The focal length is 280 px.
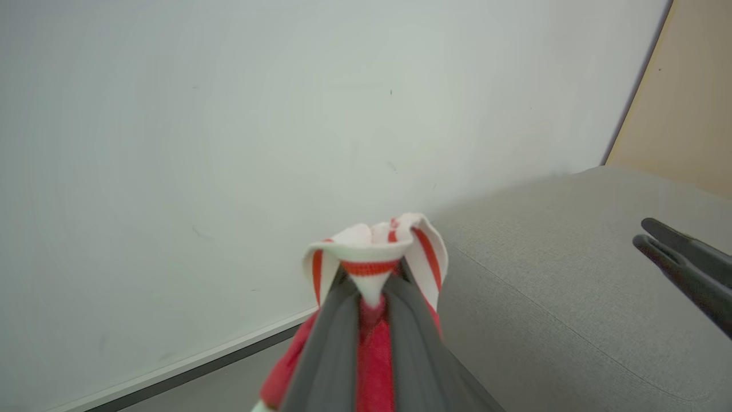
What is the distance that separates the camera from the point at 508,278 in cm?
51.4

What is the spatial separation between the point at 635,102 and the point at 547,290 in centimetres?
146.0

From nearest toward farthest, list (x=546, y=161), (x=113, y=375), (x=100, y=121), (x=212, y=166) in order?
(x=100, y=121) < (x=212, y=166) < (x=113, y=375) < (x=546, y=161)

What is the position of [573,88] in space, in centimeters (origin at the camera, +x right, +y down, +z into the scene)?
(75.8, -47.3, 99.3)

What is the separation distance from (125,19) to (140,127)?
0.455ft

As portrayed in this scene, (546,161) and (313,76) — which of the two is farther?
(546,161)

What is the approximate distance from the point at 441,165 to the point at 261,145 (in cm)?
49.2

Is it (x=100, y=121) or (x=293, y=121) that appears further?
(x=293, y=121)

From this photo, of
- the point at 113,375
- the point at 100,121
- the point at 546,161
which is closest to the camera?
the point at 100,121

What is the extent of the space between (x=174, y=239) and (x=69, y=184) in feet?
0.54

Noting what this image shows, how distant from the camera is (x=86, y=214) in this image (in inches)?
15.93

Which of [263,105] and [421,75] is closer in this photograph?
[263,105]

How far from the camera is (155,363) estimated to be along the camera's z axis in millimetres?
573

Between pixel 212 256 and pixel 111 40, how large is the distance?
0.37 m

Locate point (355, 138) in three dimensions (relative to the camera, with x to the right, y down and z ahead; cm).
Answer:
(-2.2, -17.1, 60.3)

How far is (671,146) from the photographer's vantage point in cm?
120.4

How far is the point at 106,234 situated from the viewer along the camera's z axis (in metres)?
0.43

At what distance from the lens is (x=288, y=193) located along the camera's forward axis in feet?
1.88

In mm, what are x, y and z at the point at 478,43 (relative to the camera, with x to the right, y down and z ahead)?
(274, -424, 664)

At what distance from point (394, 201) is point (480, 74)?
0.40 metres

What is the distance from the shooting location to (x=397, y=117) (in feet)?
2.09

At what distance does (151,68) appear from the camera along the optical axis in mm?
375

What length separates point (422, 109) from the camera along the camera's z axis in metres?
0.66
